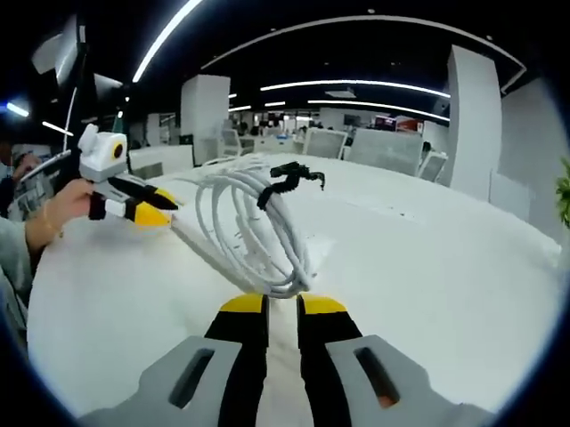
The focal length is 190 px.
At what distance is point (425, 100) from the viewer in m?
2.783

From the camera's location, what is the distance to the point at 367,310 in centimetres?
13.2

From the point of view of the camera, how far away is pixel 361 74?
10.098 feet

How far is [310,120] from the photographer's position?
4.590 metres

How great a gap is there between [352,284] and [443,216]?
336mm

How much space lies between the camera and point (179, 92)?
4.012 meters

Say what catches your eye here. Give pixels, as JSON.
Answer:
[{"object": "coiled white cable", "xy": [252, 229]}, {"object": "black tie", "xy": [289, 176]}]

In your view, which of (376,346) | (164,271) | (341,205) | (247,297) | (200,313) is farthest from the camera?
(341,205)

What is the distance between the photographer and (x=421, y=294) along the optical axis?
136 mm

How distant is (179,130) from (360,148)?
203.90 inches

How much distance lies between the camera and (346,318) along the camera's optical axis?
7.5 centimetres

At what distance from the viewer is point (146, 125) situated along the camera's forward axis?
3702 millimetres

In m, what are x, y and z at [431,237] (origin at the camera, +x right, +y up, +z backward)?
(0.237, -0.039, -0.233)

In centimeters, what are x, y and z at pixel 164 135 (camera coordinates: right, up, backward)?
(-331.7, 217.0, -414.9)

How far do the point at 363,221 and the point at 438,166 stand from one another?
153.2 cm

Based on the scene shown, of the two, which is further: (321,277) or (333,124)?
(333,124)

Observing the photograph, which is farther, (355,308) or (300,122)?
(300,122)

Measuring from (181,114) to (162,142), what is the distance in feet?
3.093
